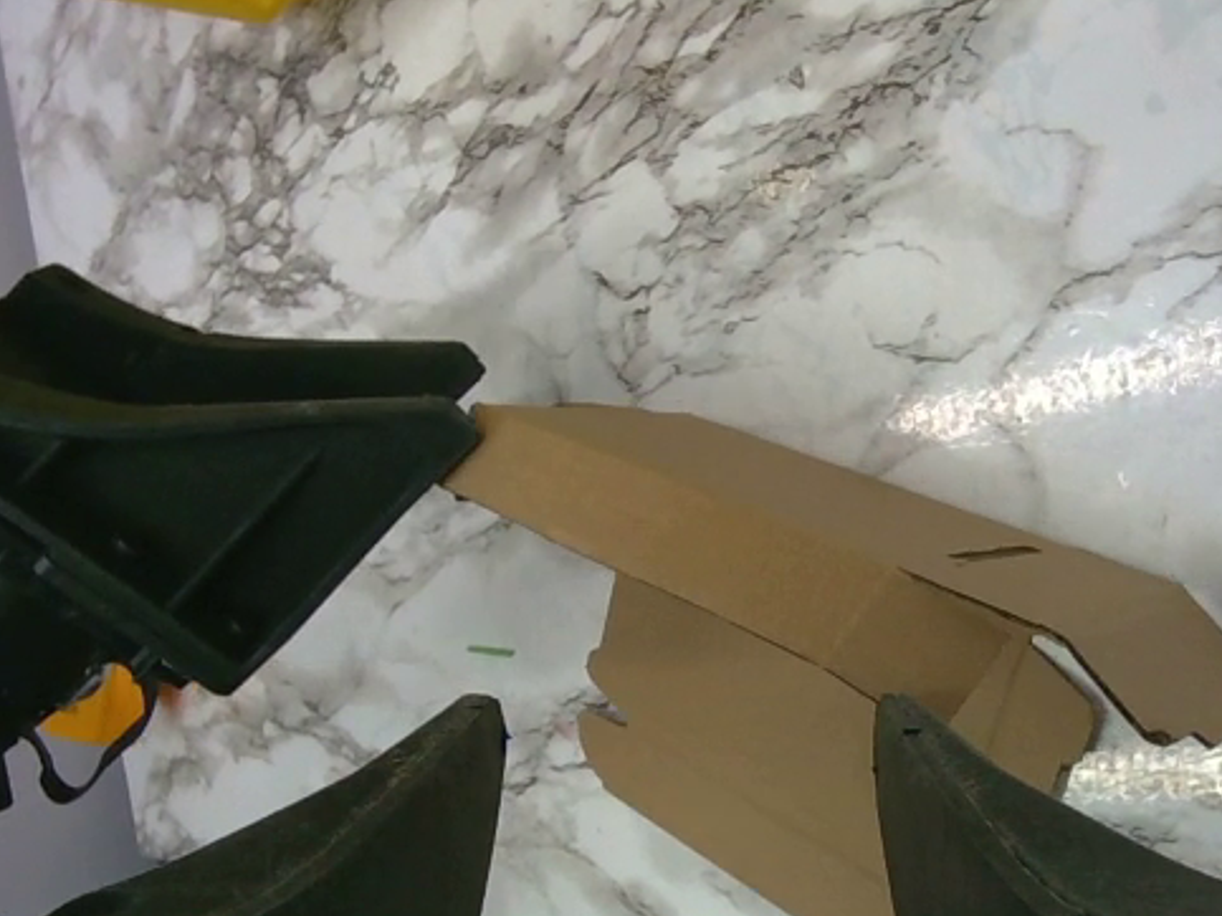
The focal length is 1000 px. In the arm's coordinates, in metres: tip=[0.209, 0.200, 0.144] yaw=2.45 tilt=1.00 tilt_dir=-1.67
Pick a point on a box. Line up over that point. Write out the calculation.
Box: at (795, 590)
Going straight down, the gripper lands at: (824, 684)
Offset right in the picture ≈ -0.009 m
Offset up in the picture ≈ 0.016 m
Picture right, in the arm's axes = (cos(yaw), sin(yaw)) = (cos(2.45), sin(2.45)) = (-0.770, 0.638)
Picture up, in the arm's axes = (-sin(yaw), cos(yaw)) = (-0.638, -0.770)
Move = offset right * picture right + offset up * picture up = -0.009 * (-0.770, 0.638) + 0.016 * (-0.638, -0.770) = (-0.003, -0.018) m
Goal = tip + move = (0.209, 0.200) + (-0.003, -0.018) = (0.206, 0.182) m
Length of the move = sqrt((-0.003)^2 + (-0.018)^2) = 0.018 m
Lined up before moving (within 0.02 m)? 0.018 < 0.02, so yes
